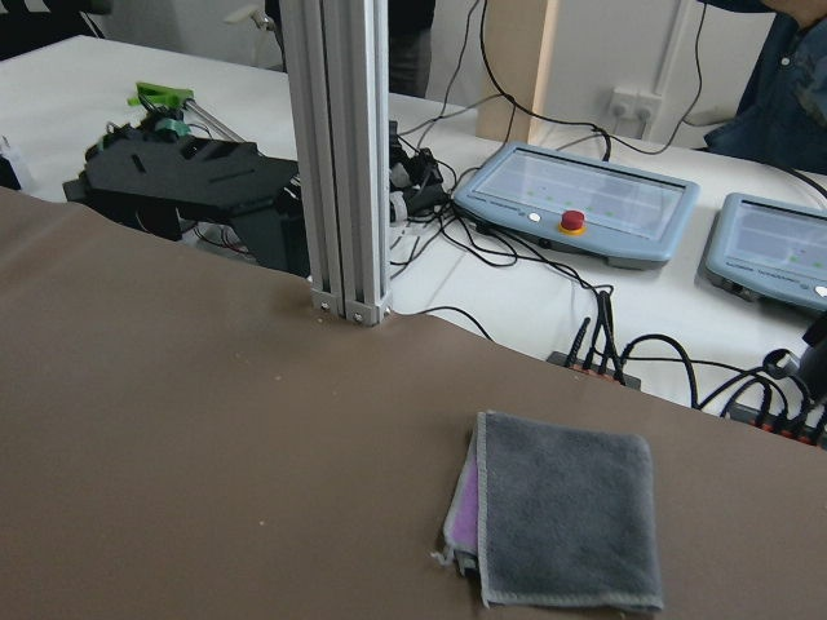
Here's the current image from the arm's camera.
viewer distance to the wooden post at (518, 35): 35.9 inches
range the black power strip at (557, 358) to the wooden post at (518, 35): 21.8 inches
